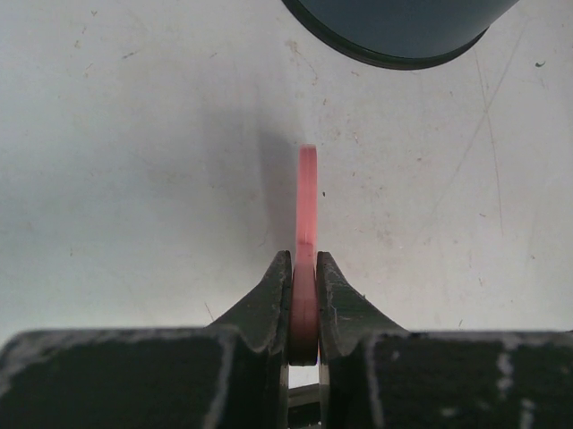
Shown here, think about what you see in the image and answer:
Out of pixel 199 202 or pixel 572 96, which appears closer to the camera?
pixel 199 202

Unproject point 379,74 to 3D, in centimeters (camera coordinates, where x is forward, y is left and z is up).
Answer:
(32.0, -7.9, 11.8)

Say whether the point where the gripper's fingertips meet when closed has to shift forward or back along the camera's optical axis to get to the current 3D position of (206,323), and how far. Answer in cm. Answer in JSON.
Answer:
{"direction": "forward", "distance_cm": 13.4}

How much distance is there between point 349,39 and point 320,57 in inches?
1.05

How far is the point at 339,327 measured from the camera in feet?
0.261

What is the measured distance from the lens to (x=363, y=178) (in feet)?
1.021

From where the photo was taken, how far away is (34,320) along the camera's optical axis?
0.874 ft

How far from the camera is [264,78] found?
0.998ft

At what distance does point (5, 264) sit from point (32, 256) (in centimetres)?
1.6

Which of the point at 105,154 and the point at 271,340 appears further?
the point at 105,154

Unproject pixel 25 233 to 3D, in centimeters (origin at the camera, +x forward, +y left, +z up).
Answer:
(27.0, 17.5, -1.3)

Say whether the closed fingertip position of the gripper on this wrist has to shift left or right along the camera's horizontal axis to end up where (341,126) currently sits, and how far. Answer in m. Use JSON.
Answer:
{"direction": "right", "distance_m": 0.036}

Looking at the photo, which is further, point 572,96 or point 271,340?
point 572,96

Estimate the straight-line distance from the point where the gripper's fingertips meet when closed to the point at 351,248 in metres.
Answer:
0.162

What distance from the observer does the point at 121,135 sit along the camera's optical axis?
0.932ft

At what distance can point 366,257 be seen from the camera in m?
0.306

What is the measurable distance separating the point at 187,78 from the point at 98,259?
147 millimetres

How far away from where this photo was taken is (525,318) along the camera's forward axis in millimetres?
326

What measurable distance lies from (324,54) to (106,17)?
0.165 metres

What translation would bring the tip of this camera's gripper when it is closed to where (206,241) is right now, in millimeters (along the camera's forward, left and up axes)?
(139, 67, -2)

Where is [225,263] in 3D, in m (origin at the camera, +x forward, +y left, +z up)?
(0.289, 0.045, -0.036)

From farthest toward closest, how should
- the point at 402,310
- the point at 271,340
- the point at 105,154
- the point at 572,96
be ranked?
the point at 572,96, the point at 402,310, the point at 105,154, the point at 271,340

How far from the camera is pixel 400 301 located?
0.308 meters

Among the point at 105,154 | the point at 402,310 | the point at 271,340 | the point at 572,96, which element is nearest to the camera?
the point at 271,340

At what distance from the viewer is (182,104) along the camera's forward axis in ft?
0.960

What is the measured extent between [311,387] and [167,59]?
27.1 cm

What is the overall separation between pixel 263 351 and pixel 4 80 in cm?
30.6
